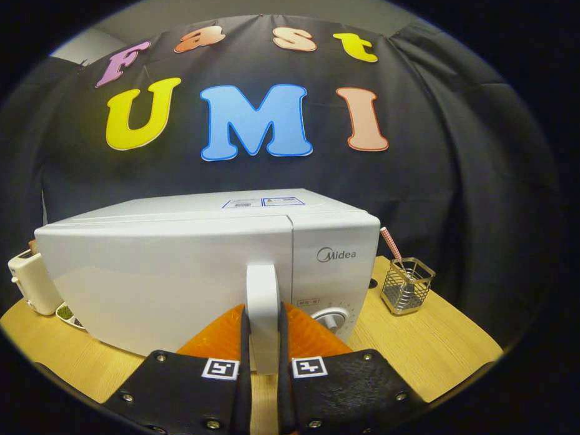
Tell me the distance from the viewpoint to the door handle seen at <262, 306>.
It's 11.2 centimetres away.
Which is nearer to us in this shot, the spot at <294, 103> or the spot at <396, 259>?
It looks like the spot at <396, 259> is nearer.
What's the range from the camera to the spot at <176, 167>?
Around 52.0 centimetres.
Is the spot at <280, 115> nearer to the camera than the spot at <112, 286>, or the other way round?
That's the spot at <112, 286>.
